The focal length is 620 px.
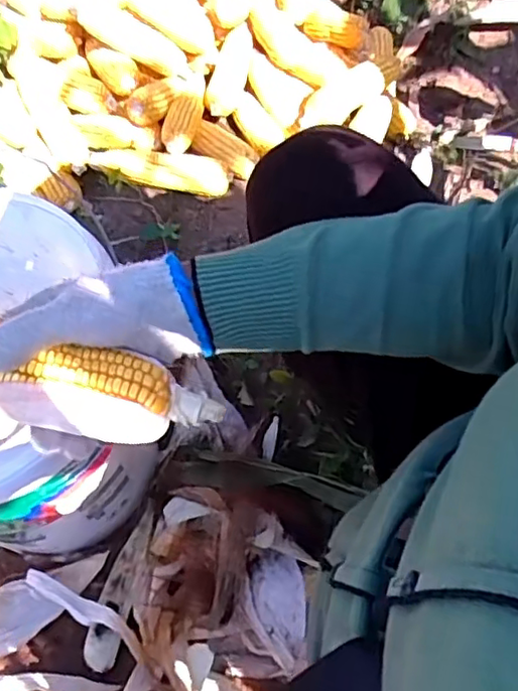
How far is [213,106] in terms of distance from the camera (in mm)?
942

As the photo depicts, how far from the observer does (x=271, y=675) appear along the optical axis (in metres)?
0.72

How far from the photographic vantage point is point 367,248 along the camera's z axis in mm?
369

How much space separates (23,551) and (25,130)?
631 mm

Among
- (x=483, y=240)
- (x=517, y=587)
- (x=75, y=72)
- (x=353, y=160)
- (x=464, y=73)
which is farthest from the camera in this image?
(x=464, y=73)

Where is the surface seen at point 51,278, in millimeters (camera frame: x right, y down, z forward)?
(-247, -80, 712)

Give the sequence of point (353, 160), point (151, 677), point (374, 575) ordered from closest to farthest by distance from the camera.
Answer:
point (374, 575), point (353, 160), point (151, 677)

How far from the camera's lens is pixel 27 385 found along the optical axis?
340 millimetres

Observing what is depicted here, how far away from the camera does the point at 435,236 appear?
0.37m

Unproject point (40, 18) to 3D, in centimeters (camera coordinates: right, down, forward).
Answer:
(-37.3, -56.0, 100.3)

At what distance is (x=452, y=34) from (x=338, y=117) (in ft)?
1.20

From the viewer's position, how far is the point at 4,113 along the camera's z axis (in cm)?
95.4

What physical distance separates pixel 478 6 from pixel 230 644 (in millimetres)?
1123

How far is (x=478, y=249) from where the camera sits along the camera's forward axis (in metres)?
0.35

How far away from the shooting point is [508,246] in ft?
1.12

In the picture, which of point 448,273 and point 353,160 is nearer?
point 448,273

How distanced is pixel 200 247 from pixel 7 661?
0.58 meters

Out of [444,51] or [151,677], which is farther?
[444,51]

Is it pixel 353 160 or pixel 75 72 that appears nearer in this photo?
pixel 353 160

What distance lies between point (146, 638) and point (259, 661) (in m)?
0.14

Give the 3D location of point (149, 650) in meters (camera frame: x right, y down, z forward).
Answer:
(-0.119, 0.328, 0.672)

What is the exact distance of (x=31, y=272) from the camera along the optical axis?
0.70m

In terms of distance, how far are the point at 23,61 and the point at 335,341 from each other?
0.86 metres
